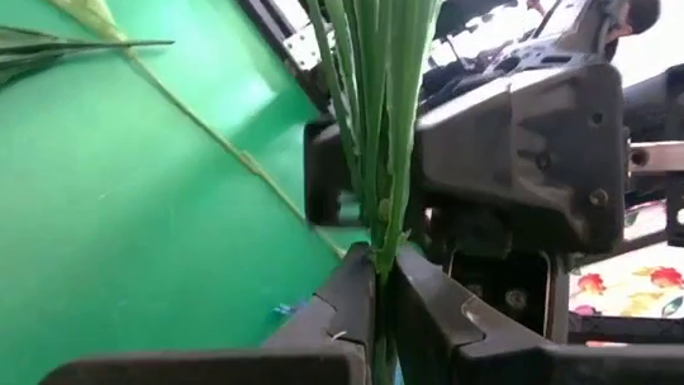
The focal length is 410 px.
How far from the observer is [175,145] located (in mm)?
398

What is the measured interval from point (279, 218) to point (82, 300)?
231 mm

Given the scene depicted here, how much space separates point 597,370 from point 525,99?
0.101 meters

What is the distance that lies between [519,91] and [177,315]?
307 millimetres

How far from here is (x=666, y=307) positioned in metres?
1.953

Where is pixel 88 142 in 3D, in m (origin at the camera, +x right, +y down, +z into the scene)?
(-0.203, -0.040, 0.327)

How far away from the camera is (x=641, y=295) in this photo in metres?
2.057

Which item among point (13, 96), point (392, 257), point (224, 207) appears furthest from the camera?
point (224, 207)

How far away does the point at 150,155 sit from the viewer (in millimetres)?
370

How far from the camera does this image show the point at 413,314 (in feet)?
0.252

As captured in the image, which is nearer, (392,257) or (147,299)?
(392,257)

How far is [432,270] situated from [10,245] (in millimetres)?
285

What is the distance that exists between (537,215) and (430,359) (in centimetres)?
8.1

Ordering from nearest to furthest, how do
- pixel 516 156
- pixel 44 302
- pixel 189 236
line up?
pixel 516 156, pixel 44 302, pixel 189 236

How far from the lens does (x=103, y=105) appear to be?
0.351m

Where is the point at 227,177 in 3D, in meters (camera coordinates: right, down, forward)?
(-0.122, -0.016, 0.438)

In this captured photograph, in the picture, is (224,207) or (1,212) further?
(224,207)

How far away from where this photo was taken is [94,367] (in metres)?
0.035

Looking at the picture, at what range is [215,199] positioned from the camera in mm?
412

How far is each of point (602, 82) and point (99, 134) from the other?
0.352 metres

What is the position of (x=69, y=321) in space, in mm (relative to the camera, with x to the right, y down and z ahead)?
(-178, 84, 266)

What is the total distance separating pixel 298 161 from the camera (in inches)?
22.05

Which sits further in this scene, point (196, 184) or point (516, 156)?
point (196, 184)
